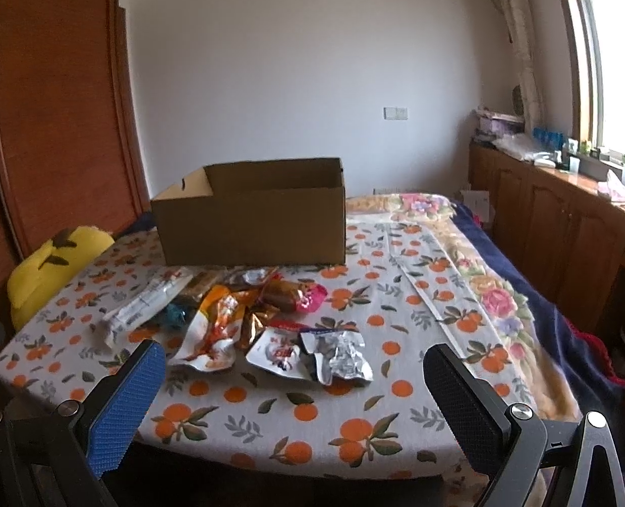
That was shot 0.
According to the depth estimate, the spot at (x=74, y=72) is 75.2 centimeters from the camera.
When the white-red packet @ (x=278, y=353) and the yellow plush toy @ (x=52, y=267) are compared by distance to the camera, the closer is the white-red packet.
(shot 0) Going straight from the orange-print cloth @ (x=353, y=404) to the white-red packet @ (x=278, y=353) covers 8.9 centimeters.
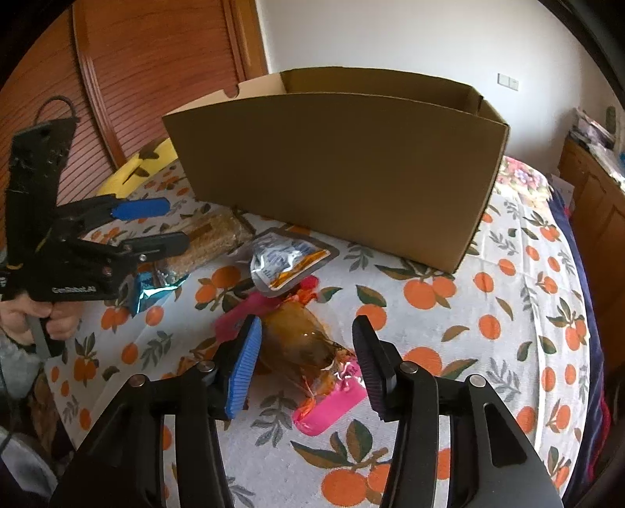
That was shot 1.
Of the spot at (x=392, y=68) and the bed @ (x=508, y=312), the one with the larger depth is the spot at (x=392, y=68).
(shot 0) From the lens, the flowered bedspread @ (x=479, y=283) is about 83.7 centimeters away.
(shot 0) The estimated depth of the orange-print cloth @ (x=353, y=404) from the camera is 25.4 centimeters.
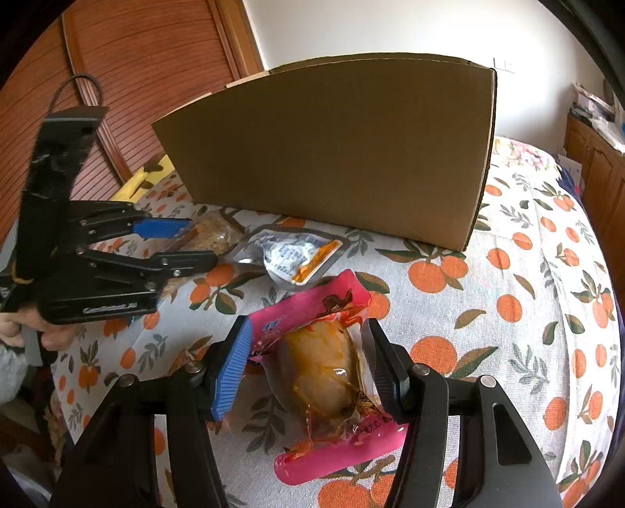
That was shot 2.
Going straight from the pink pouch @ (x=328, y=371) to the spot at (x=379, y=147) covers 11.7 centimeters.
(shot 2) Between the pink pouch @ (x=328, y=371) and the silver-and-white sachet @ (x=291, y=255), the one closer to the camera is the pink pouch.
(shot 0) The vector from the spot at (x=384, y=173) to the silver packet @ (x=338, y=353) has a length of 209.6 centimeters.
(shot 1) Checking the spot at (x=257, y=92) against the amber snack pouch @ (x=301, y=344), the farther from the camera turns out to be the spot at (x=257, y=92).
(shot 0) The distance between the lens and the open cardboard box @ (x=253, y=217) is 44.6 centimeters.
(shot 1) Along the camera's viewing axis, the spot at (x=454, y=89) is 21.1 centimeters out.
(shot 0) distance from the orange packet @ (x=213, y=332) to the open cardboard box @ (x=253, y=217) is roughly 18.8 centimeters
